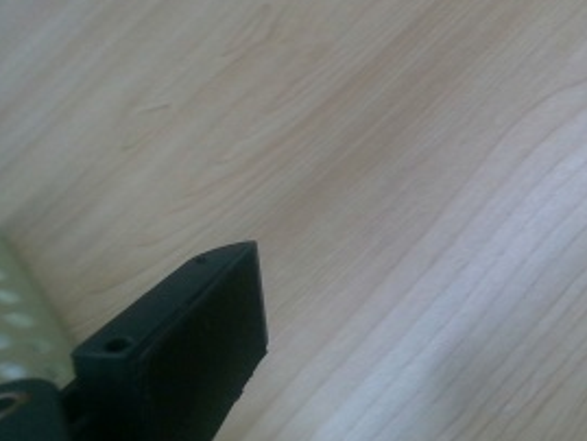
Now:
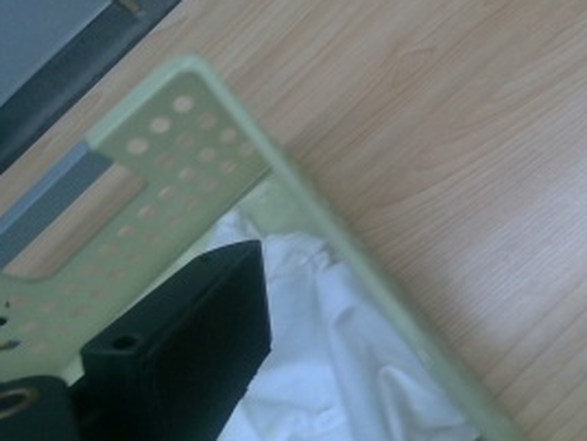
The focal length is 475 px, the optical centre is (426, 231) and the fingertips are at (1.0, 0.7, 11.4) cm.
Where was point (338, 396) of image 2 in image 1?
out of view
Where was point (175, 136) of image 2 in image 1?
out of view
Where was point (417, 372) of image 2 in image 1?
out of view
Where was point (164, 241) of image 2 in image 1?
out of view
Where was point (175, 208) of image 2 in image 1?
out of view
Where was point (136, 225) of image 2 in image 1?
out of view
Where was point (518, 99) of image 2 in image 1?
[249, 158]
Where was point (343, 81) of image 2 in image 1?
[72, 146]
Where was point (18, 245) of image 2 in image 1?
out of view
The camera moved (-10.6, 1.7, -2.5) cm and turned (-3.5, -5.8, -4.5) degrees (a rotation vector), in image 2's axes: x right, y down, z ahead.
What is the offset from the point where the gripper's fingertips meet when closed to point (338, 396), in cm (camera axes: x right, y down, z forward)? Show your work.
In image 1: out of view, so can't triangulate
Estimated depth: about 21.6 cm
Right of the camera = (x - centre x) * depth / focal length = (338 - 426) * 21.6 / 475 = -4.0 cm
Down from the camera = (y - centre y) * depth / focal length = (396 - 231) * 21.6 / 475 = 7.5 cm
Offset = (right, down, depth) - fingertips = (-4.0, 7.5, 21.6) - (1.0, 0.7, 11.4) = (-5.0, 6.8, 10.2) cm
Would the fingertips close on that exact spot? no
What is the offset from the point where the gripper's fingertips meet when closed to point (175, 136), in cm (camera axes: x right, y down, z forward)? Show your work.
In image 1: out of view, so can't triangulate
Estimated depth: about 23.2 cm
Right of the camera = (x - centre x) * depth / focal length = (175 - 426) * 23.2 / 475 = -12.3 cm
Down from the camera = (y - centre y) * depth / focal length = (136 - 231) * 23.2 / 475 = -4.6 cm
Offset = (right, down, depth) - fingertips = (-12.3, -4.6, 23.2) - (1.0, 0.7, 11.4) = (-13.3, -5.3, 11.8) cm
Would the fingertips close on that exact spot? no
